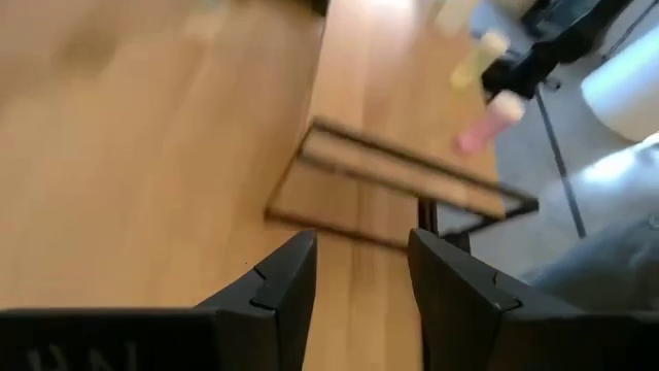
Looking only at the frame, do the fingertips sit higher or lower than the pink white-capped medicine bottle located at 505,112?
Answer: lower
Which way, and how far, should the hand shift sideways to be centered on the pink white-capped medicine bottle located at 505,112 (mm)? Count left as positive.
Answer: -131
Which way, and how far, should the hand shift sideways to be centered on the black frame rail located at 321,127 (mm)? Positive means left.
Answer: 18
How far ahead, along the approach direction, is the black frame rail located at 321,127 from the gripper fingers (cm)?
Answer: 13.3
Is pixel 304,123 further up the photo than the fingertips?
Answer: yes
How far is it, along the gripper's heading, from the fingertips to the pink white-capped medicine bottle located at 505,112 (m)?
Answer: 0.182
